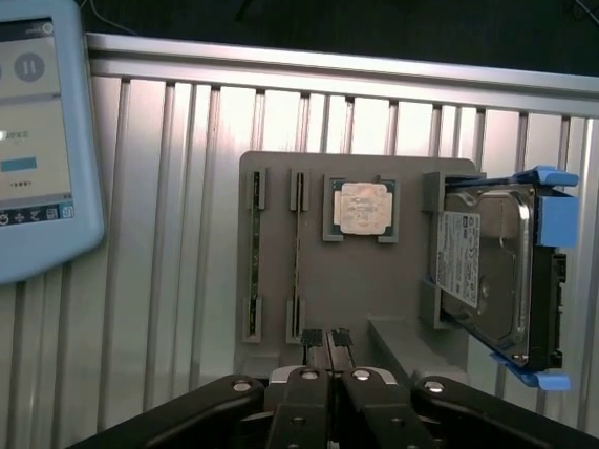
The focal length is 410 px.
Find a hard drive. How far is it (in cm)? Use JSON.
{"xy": [501, 265], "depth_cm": 23.8}
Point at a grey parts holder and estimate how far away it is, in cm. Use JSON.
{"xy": [357, 283], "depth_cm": 36.1}
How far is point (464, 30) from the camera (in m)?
1.188
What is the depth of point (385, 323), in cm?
35.4
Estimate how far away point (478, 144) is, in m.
0.373
